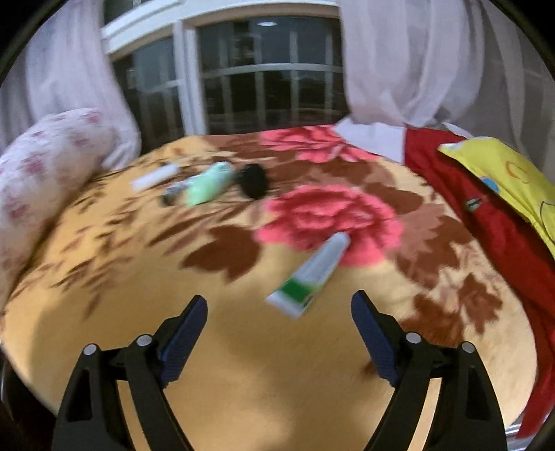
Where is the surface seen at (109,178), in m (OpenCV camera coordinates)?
(-0.499, -0.182, 0.458)

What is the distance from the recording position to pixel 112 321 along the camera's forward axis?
0.542ft

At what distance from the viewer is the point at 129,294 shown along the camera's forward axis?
0.205 m

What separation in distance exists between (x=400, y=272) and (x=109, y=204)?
1.818 ft

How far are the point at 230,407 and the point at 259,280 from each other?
13.6cm

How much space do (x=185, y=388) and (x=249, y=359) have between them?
0.192 feet

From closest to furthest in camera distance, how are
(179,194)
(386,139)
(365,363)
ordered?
(365,363) → (179,194) → (386,139)

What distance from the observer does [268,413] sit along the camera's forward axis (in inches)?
4.38

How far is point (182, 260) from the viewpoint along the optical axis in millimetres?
251

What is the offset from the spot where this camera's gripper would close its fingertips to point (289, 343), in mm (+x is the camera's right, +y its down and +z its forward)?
(7, 49, 34)

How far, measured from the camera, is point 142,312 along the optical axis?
18.6cm

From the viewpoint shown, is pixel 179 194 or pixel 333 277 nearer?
pixel 333 277

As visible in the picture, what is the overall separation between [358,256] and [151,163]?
1.809ft

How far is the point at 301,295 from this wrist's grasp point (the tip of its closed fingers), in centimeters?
7.7

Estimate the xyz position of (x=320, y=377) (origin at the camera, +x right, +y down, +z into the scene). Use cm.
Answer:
(3.0, 10.3, 13.4)

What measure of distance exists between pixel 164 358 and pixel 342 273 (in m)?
0.200

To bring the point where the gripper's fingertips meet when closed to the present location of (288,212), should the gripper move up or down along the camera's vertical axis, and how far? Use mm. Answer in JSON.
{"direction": "up", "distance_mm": 78}

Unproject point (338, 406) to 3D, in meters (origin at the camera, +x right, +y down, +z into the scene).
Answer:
(0.041, 0.116, 0.112)

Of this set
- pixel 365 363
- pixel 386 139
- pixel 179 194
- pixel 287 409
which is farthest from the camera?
pixel 386 139

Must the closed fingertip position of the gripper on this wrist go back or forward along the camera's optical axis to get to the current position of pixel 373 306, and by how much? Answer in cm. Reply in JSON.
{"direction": "back", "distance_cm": 3.7}

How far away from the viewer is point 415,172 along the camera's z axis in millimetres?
383

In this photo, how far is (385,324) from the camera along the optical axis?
3.15 inches

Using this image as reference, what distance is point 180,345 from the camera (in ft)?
0.251

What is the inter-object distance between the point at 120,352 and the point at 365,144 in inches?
21.22

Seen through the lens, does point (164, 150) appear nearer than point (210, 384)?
No

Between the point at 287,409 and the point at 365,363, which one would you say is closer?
the point at 287,409

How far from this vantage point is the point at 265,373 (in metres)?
0.140
